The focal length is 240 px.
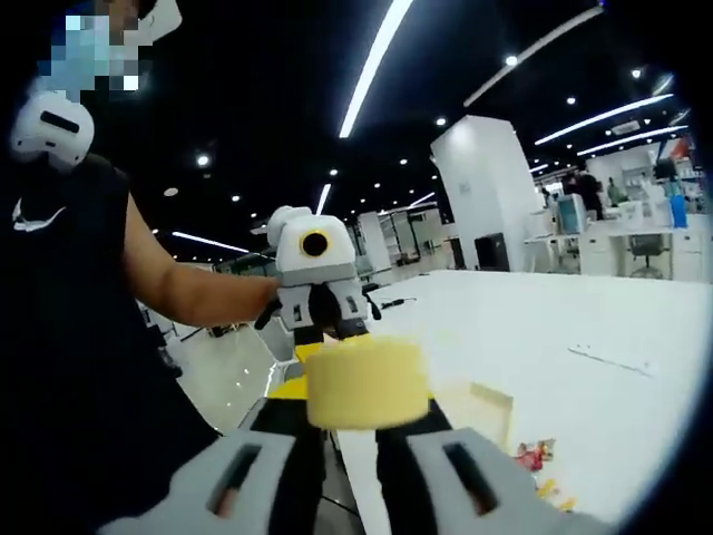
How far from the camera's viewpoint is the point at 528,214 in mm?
2499

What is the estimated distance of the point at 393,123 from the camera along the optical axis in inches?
109.53

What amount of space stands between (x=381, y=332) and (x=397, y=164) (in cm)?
400.1

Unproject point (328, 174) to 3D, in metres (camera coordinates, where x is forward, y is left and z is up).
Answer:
(4.017, 0.432, 1.807)

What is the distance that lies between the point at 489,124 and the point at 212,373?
218.17 inches

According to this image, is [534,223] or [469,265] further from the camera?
[469,265]

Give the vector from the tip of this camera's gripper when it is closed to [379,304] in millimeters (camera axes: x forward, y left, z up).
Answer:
(1291, -158, -139)

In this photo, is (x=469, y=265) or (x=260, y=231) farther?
(x=260, y=231)

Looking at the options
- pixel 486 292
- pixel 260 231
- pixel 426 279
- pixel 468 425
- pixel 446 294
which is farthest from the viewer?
pixel 260 231

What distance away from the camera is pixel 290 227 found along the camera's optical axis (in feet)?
0.70

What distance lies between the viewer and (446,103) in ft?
7.68

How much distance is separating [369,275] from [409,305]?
13.562ft

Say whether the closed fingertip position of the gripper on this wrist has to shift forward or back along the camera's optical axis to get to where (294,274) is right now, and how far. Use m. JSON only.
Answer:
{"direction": "forward", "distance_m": 0.093}

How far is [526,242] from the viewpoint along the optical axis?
2.17 m

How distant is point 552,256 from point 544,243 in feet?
0.90

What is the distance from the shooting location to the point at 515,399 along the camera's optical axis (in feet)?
1.11

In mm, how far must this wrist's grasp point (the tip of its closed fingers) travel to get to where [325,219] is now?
143

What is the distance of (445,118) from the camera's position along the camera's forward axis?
262.5 cm

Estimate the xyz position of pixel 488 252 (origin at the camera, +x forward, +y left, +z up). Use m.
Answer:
(2.598, -1.729, 0.260)

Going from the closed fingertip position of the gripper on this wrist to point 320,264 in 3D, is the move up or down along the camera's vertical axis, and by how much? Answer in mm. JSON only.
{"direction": "up", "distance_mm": 63}

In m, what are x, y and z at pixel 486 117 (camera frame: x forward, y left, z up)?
(2.391, -1.927, 2.227)

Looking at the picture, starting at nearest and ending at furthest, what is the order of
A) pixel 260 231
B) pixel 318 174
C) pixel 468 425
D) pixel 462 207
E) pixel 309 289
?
pixel 309 289, pixel 468 425, pixel 462 207, pixel 318 174, pixel 260 231

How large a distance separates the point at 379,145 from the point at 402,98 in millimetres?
1142

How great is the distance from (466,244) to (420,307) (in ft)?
8.50

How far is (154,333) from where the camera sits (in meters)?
2.65

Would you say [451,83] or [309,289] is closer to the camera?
[309,289]

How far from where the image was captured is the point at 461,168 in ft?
9.42
